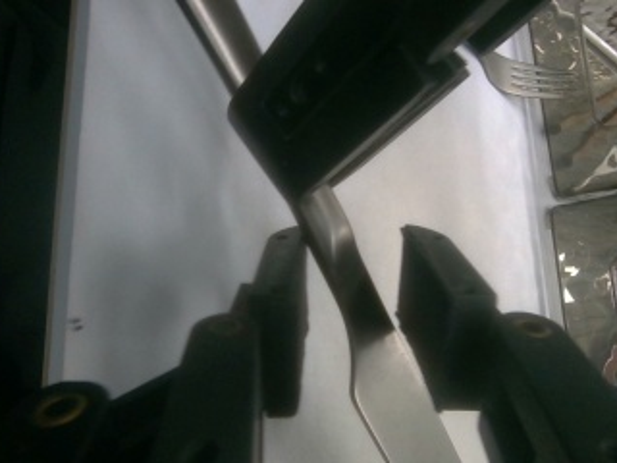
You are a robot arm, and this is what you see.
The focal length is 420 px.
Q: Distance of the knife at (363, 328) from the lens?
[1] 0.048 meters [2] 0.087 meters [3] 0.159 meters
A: 2
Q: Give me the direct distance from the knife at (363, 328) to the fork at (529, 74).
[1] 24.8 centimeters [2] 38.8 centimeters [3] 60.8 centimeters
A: 1
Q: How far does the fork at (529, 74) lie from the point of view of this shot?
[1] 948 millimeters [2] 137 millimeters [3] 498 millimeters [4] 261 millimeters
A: 4
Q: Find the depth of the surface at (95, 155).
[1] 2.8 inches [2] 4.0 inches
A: 2
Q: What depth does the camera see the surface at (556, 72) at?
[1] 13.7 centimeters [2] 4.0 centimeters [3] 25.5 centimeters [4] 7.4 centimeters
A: 3
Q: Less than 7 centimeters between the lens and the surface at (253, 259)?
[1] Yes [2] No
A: 2
